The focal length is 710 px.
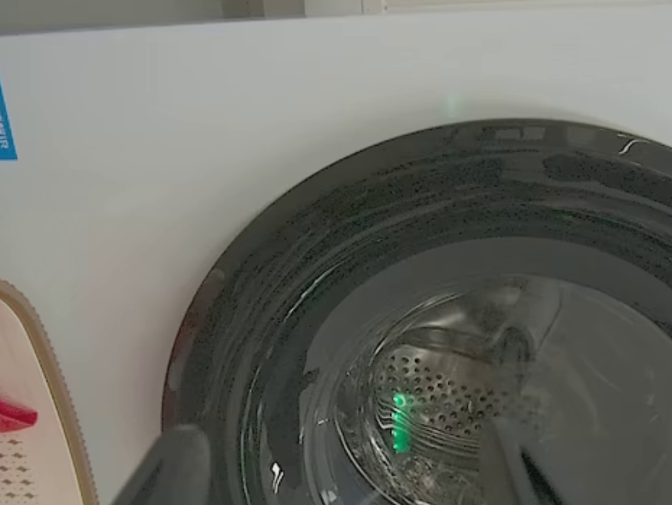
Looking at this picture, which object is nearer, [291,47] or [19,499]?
[291,47]

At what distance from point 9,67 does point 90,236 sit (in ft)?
0.381

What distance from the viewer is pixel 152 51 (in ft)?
1.455

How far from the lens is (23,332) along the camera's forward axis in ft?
1.645

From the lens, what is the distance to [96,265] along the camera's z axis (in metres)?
0.508

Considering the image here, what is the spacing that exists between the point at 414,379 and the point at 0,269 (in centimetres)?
30.9

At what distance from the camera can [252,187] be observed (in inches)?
17.94

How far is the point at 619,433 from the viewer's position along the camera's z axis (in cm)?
49.8

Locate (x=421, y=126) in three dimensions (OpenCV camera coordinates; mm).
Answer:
(48, -70, 414)

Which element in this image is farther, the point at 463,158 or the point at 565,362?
the point at 565,362

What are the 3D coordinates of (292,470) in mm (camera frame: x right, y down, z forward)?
(-33, 160, 519)

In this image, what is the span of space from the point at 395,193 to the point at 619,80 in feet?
0.434

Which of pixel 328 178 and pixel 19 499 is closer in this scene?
pixel 328 178

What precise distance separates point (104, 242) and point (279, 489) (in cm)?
21.5

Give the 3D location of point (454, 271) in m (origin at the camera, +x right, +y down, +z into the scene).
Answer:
(0.074, 0.012, 0.456)

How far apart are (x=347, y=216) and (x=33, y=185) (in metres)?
0.223

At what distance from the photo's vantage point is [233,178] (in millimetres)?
459

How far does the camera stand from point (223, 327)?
1.537 feet

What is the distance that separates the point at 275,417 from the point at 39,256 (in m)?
0.200

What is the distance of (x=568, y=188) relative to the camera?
1.285 feet

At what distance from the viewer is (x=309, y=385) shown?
1.647 ft
